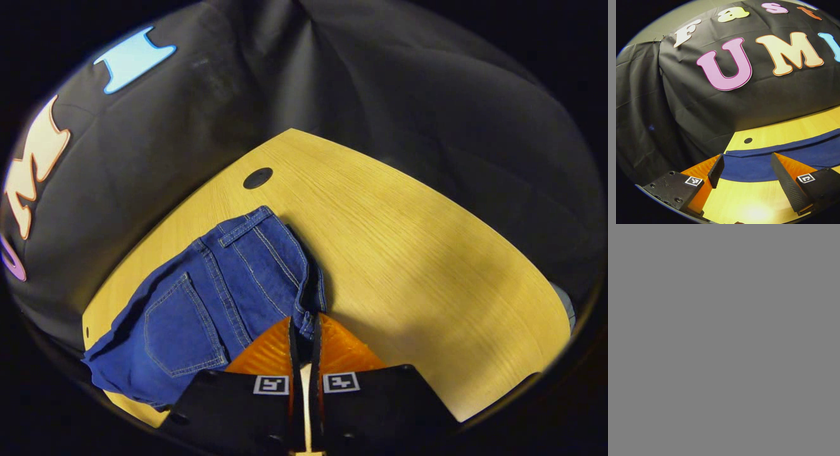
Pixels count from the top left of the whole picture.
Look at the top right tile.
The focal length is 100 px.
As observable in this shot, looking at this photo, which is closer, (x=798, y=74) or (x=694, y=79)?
(x=798, y=74)

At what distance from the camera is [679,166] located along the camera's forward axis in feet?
2.08

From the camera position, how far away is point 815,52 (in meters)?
0.28

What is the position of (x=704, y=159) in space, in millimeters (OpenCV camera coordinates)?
(-254, 509, 850)

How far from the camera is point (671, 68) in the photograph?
609 mm

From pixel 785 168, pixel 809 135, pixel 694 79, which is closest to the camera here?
pixel 785 168

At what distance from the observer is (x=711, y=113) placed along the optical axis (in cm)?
68.4

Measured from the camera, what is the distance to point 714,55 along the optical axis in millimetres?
487

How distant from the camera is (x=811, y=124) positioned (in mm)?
407

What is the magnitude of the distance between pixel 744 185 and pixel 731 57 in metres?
0.67

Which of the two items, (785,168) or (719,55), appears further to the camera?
(719,55)

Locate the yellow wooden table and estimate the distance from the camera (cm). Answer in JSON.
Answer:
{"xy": [784, 131], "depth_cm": 49.7}

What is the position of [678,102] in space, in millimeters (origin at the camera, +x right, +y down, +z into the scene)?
(-397, -82, 724)

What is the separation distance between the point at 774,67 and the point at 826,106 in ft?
1.50

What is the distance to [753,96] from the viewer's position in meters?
0.54

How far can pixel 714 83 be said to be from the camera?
568 millimetres

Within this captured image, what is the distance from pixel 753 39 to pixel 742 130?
67.0cm

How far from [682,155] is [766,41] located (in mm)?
1071
